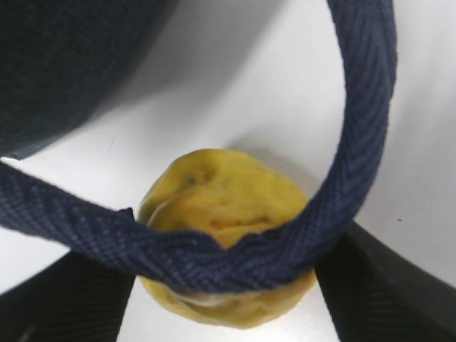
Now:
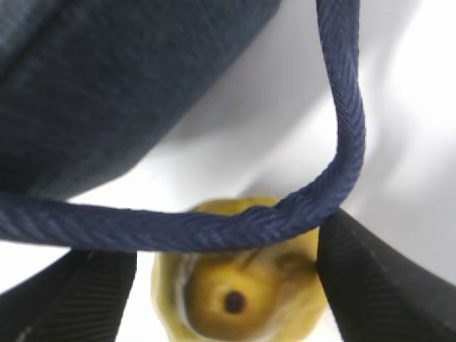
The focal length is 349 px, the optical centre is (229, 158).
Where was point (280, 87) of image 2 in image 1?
[228, 25]
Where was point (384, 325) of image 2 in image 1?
on the gripper
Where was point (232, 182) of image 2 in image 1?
[197, 126]
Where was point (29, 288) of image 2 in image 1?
on the gripper
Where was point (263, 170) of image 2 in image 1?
[225, 107]
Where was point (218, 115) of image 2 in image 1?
[173, 65]
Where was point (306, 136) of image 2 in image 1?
[261, 65]
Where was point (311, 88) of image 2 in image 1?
[258, 19]
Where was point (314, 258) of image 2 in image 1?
moved
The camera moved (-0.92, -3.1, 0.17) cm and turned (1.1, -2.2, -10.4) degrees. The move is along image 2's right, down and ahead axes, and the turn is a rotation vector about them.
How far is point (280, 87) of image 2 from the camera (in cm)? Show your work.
Same point in image 1: (228, 25)
Lens distortion: small
Without the rotation = (228, 25) rotated by (-1.1, 2.2, 10.4) degrees = (265, 36)
Shift in y = 36 - 87 = -51 px
Pixels from centre = 36 - 158 = -122 px
Depth = (focal length · move down - pixels from centre · move ahead) / shift = (349 · (-3.1) - (-122) · 0.17) / (-51) = (-1081.9 - (-20.74)) / (-51) = -1061.16 / (-51) = 20.8 cm
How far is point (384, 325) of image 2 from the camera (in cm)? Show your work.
Same point in image 1: it moves with the camera, so can't triangulate
Estimated depth ≈ 7.5 cm
